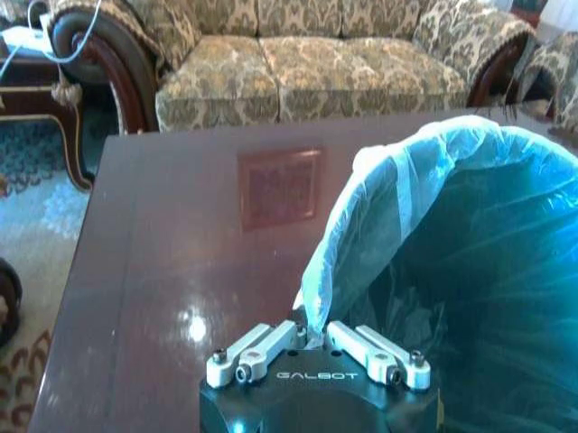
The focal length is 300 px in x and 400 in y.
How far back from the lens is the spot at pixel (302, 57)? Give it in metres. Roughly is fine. 1.5
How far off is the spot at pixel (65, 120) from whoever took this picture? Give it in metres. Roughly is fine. 1.2
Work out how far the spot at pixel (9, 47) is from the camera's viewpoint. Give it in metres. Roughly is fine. 1.1
